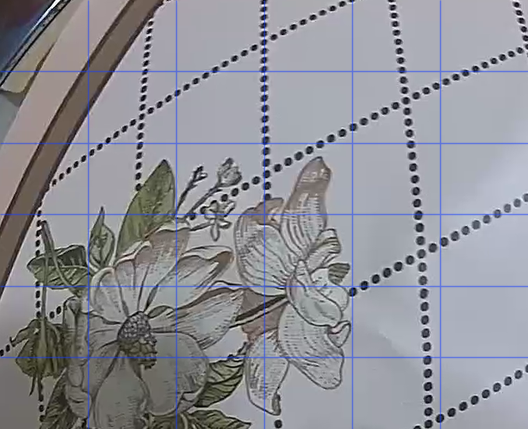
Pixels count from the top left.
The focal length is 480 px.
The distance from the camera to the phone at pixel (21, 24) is 249 millimeters.
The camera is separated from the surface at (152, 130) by 212 millimeters.
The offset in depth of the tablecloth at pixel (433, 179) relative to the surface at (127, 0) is -57 millimeters.
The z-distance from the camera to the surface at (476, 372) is 157 millimeters.
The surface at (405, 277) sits 171 millimeters from the camera.
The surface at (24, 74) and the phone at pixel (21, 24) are 40 millimeters apart.
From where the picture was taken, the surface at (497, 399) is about 153 millimeters away.
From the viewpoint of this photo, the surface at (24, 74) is 241 millimeters away.
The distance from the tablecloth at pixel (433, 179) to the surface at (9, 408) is 223 millimeters.
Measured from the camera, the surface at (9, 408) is 202 millimeters away.
